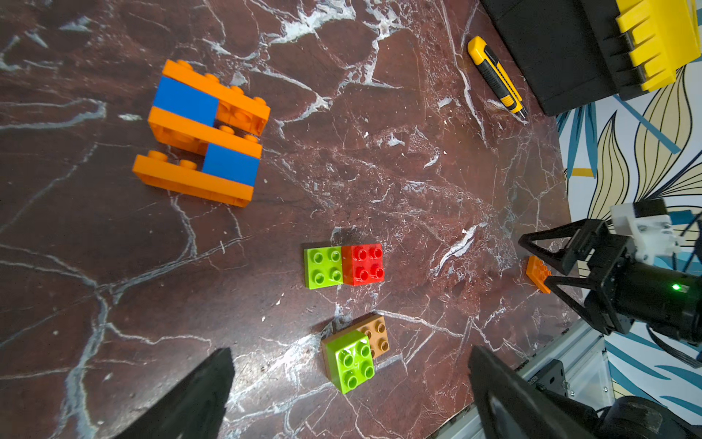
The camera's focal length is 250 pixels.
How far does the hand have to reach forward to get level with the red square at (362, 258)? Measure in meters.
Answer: Approx. 0.109 m.
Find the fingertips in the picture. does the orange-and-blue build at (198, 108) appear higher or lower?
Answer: In the picture, the orange-and-blue build at (198, 108) appears higher than the fingertips.
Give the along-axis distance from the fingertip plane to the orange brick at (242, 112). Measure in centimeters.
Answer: Still 12.4 cm.
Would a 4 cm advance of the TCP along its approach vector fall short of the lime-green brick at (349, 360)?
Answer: Yes.
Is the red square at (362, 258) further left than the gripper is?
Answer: No.
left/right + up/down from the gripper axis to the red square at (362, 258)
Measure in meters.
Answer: Move the gripper 0.011 m right and 0.034 m down.
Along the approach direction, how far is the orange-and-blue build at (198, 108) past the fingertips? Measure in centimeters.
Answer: The orange-and-blue build at (198, 108): 10.6 cm.
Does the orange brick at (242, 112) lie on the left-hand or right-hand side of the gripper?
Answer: The orange brick at (242, 112)? left.
